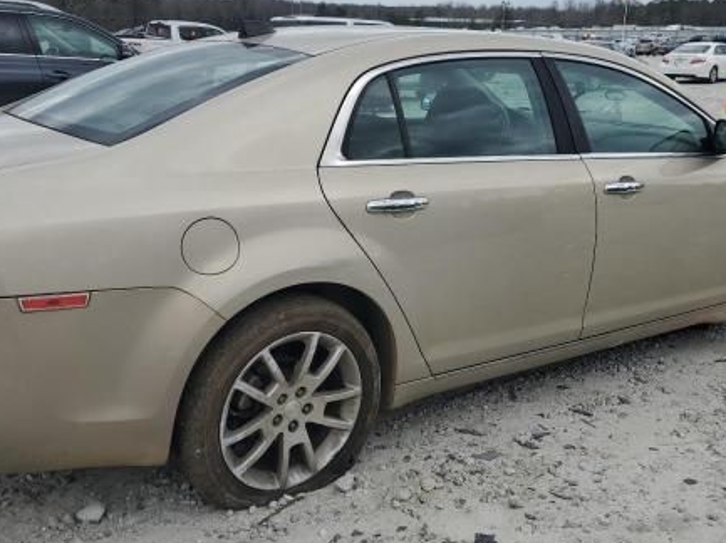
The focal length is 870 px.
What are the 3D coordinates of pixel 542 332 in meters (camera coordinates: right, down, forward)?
(0.73, 0.25, 3.54)

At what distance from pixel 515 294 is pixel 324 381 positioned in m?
0.88

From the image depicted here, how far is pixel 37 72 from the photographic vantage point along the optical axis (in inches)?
322

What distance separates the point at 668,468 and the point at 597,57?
5.71 ft

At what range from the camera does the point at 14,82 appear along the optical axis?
7.95 meters

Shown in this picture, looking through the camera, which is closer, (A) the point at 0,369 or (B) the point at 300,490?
(A) the point at 0,369

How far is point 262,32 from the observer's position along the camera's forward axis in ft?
12.2

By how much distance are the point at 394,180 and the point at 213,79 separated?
0.74m

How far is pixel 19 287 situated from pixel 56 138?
2.47 ft

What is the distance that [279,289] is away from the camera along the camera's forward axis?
2696 mm

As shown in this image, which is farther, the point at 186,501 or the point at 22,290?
the point at 186,501

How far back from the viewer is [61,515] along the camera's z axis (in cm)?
287

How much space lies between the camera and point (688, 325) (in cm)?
429

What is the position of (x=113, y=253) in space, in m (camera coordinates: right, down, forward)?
(-0.70, -0.05, 2.42)

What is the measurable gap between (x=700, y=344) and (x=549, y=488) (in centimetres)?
184

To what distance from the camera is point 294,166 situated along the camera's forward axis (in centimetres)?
281

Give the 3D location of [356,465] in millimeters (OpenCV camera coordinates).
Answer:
(-26, 721, 3250)

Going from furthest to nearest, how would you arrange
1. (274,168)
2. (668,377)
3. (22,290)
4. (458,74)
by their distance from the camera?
(668,377), (458,74), (274,168), (22,290)

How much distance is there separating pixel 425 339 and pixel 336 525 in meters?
0.73

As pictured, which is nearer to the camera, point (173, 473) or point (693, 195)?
point (173, 473)

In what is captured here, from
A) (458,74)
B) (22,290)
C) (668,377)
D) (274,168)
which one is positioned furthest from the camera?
(668,377)

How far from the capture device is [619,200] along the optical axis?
11.9ft

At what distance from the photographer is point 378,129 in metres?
3.05
